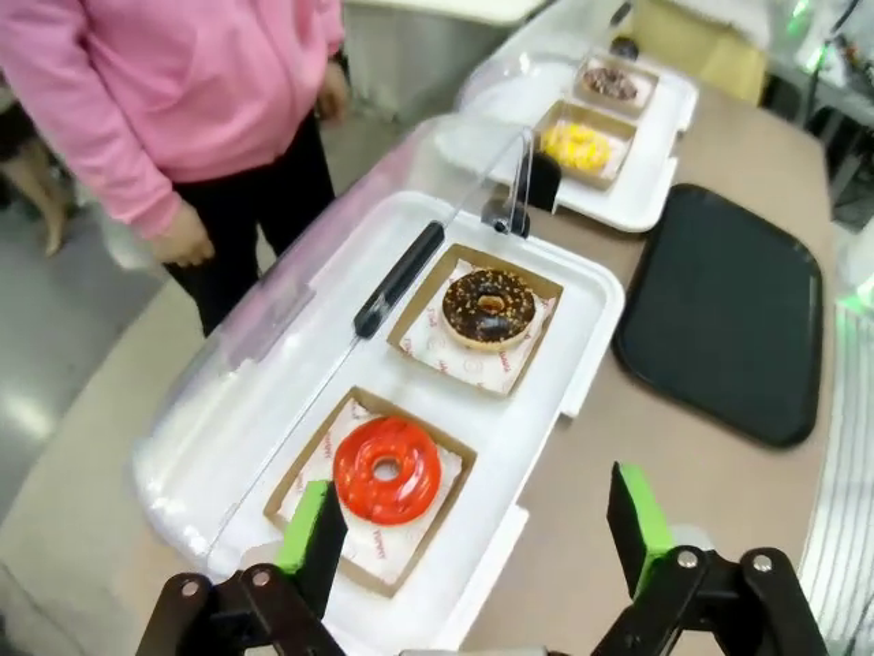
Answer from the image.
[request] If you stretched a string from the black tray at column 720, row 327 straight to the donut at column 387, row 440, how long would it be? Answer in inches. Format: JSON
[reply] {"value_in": 15.6}
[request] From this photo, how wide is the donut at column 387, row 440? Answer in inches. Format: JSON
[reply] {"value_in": 3.6}
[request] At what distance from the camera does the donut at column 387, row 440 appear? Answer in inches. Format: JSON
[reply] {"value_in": 16.3}
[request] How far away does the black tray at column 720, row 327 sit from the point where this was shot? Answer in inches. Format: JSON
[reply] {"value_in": 20.1}
